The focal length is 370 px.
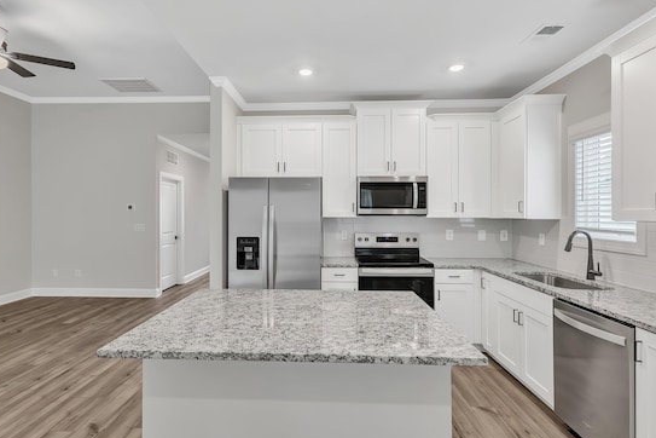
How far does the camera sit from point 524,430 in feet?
7.68

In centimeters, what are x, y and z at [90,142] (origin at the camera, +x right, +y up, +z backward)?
(-362, 116, -548)

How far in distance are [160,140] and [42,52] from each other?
1.97 m

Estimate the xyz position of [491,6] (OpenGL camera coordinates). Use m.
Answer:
(1.02, 1.33, -2.42)

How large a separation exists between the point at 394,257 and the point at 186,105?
3.73m

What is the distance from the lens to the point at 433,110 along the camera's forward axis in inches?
177

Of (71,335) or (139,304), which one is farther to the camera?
(139,304)

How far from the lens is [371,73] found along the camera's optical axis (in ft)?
11.4

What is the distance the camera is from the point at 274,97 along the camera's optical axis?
13.7ft

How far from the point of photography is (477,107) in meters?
4.44

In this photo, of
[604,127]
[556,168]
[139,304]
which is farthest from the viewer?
[139,304]

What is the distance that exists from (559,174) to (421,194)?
121 cm

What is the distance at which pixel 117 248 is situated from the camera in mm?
5515

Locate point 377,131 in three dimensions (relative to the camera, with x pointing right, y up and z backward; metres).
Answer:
(0.52, 0.92, -3.97)

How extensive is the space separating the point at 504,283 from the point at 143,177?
5.04 m

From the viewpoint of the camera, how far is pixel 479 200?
4.02m

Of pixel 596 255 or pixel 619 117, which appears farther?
pixel 596 255

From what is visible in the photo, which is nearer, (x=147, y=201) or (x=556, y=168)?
(x=556, y=168)

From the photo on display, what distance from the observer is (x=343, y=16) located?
251cm

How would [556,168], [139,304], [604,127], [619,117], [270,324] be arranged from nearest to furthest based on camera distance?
[270,324] → [619,117] → [604,127] → [556,168] → [139,304]

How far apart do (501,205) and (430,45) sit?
1.81m

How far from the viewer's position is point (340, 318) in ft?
5.45

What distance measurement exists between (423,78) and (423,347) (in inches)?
119
